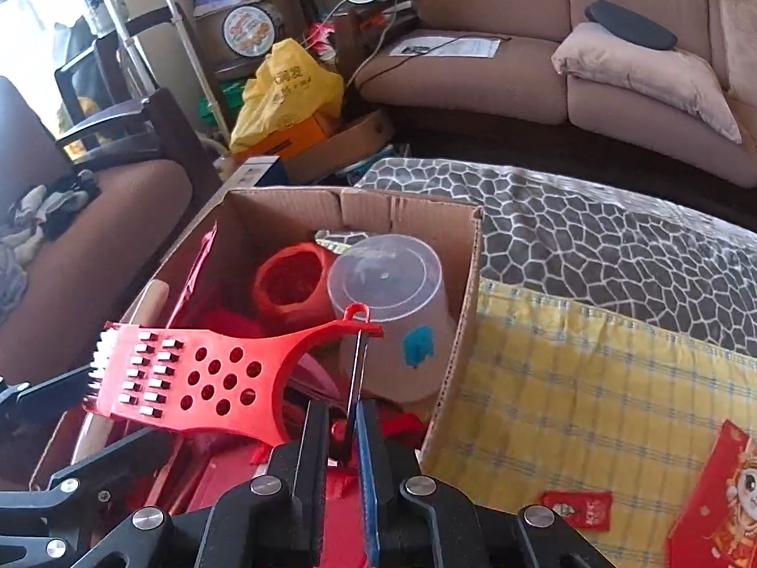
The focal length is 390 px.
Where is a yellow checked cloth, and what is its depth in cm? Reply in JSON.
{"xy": [572, 395], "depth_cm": 29.7}
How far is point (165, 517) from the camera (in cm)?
6.5
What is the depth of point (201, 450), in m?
0.236
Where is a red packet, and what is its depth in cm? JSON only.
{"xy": [586, 511], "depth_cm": 23.0}
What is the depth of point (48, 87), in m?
1.059
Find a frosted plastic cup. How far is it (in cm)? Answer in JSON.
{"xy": [391, 274], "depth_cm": 28.0}
